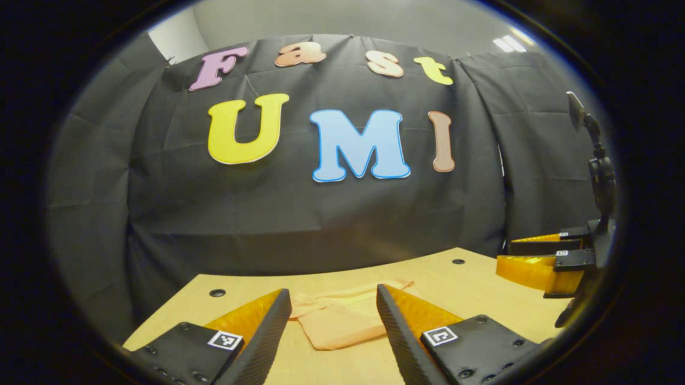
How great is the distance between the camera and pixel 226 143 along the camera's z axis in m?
0.63

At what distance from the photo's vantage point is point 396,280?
21.76 inches

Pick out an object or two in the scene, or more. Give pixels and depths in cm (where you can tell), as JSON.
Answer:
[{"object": "light wooden table", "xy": [331, 380]}, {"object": "small pale peach shirt", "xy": [337, 320], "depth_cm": 34.8}, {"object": "black cloth wall", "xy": [331, 212], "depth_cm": 68.7}, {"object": "clamp", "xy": [598, 164]}]

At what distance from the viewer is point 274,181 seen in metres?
0.66

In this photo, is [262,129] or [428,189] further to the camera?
[428,189]

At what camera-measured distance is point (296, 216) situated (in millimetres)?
666

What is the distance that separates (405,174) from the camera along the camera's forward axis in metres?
0.75

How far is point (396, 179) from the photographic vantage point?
2.441ft

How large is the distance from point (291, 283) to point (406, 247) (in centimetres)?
48.3

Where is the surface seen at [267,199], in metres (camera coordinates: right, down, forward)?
(-0.270, 0.028, 0.654)

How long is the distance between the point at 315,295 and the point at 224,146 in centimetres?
69.1

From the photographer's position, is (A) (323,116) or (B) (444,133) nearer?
(A) (323,116)

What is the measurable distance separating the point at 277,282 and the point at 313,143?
1.925ft

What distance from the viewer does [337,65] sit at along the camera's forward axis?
29.03 inches

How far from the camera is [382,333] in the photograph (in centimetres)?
29.1

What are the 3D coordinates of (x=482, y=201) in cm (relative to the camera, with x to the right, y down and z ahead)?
(75.7, 4.1, 83.7)

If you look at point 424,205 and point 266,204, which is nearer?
point 266,204

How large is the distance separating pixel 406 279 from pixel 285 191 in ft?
1.81
